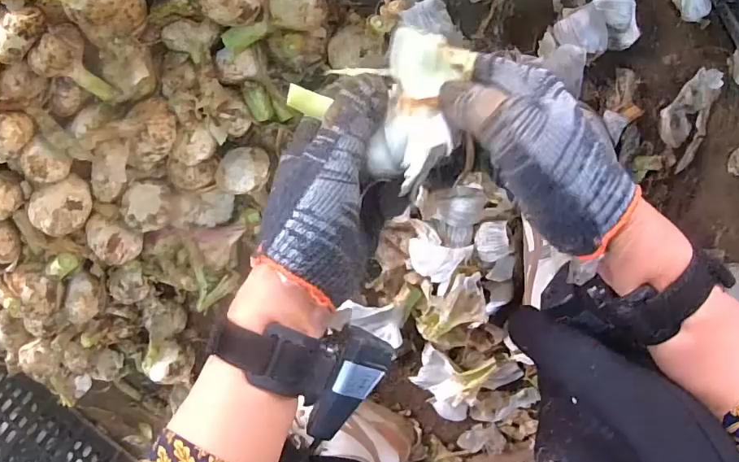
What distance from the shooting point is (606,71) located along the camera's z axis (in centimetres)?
39.5

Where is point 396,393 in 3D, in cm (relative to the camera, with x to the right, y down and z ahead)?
(3.5, 19.3, 57.7)

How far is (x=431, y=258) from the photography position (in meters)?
0.43

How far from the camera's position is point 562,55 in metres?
0.37

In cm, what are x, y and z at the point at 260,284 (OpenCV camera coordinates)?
(-5.8, 2.9, 26.1)

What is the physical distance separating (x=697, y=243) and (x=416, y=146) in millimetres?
391

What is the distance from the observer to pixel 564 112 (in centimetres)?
21.7

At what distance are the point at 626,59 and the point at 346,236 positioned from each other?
1.026ft

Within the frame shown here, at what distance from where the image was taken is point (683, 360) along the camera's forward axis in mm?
215

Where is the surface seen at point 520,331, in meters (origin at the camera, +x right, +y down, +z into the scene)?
(0.098, 0.063, 0.306)

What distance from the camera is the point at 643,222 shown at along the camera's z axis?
21.5 cm

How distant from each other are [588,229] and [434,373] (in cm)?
35.1

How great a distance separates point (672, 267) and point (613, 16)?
0.854 ft

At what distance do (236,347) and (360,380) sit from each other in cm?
7.9

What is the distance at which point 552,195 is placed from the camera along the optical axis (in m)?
0.22

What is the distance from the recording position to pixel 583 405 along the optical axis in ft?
0.78

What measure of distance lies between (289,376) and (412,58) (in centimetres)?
18.1

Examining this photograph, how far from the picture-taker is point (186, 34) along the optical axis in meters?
0.35
